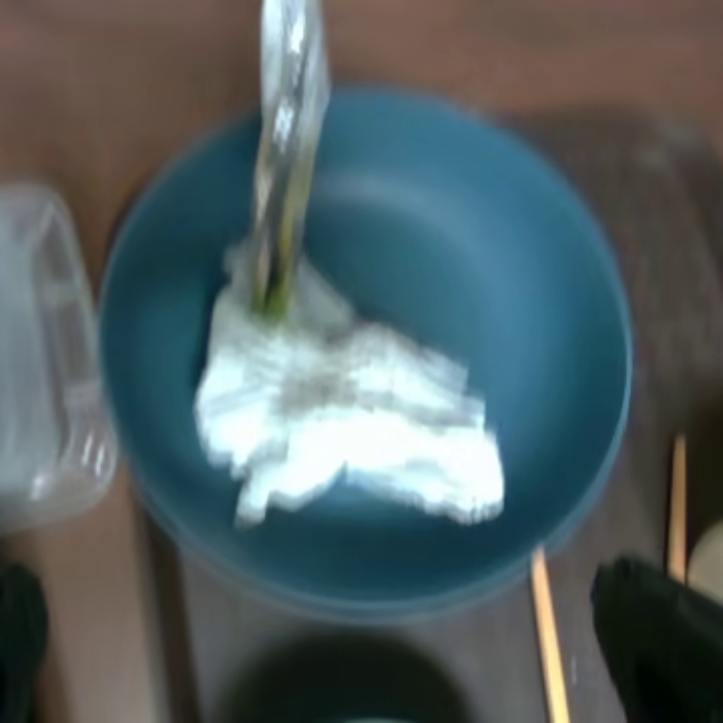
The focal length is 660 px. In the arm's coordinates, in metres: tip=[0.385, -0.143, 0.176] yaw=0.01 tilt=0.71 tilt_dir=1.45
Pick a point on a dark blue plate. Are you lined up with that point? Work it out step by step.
Dark blue plate: pixel (454, 237)
Where the gripper would land if it went straight down: (265, 552)
Gap right in the picture ≈ 0.082 m
Gap up in the picture ≈ 0.136 m
Picture right, in the arm's axes = (cos(yaw), sin(yaw)) = (cos(0.01), sin(0.01)) = (1.000, 0.010)
Picture up, in the arm's axes = (-sin(yaw), cos(yaw)) = (-0.010, 1.000)
Move = gap right · picture right + gap up · picture up = 0.082 · (1.000, 0.010) + 0.136 · (-0.010, 1.000) = (0.081, 0.137) m
New position = tip + move = (0.385, -0.143) + (0.081, 0.137) = (0.466, -0.006) m
Distance to move = √(0.081² + 0.137²) = 0.159 m
Lined up (within 0.02 m)? 0.159 ≥ 0.02, so no
